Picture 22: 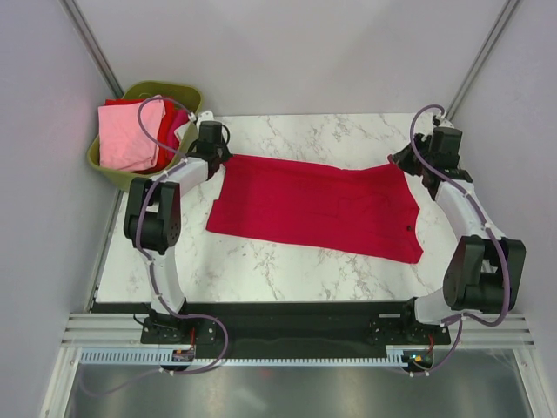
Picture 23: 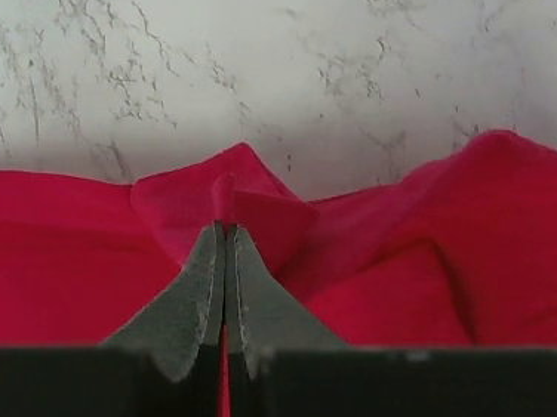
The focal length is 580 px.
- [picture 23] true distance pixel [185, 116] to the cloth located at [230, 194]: 21.6 cm.
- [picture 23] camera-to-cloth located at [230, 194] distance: 16.0 cm.
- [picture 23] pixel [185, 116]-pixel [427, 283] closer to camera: Pixel [427, 283].
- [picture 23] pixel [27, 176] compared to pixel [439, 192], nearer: Pixel [439, 192].
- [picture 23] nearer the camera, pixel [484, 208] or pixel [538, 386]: Pixel [538, 386].
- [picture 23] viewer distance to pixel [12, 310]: 42.9 cm.
